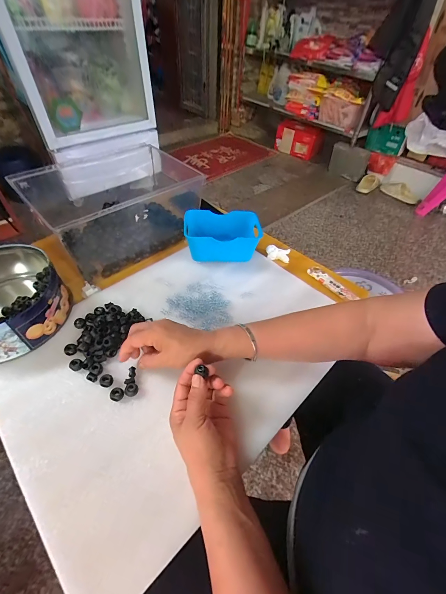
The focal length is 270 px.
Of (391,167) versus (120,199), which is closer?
(120,199)

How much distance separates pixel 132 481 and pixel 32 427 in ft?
0.478

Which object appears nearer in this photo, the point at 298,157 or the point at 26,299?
the point at 26,299

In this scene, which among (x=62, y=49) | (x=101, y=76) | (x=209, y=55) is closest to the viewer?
(x=62, y=49)

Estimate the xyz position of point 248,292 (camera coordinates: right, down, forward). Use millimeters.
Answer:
(50, -9, 520)

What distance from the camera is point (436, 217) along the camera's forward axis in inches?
66.71

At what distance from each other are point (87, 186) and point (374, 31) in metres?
2.279

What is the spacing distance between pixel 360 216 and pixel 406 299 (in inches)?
61.65

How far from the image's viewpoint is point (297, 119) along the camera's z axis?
1.893m

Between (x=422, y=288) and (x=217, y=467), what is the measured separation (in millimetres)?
1350

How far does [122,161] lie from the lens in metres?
1.509

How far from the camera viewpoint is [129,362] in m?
0.401

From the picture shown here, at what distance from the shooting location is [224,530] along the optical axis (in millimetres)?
259

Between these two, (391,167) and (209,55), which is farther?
(209,55)

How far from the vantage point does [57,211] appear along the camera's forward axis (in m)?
1.528

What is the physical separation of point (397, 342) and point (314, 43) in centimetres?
188.2

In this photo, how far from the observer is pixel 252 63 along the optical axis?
1933 mm

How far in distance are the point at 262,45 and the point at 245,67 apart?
184mm

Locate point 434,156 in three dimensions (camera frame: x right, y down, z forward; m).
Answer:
(1.335, -0.891, 1.699)

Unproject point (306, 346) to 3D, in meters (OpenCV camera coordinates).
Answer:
(0.113, 0.067, 0.365)

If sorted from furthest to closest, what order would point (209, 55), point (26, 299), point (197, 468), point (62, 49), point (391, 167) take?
point (209, 55) → point (391, 167) → point (62, 49) → point (26, 299) → point (197, 468)

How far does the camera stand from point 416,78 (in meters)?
1.589

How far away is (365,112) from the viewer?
1676 mm
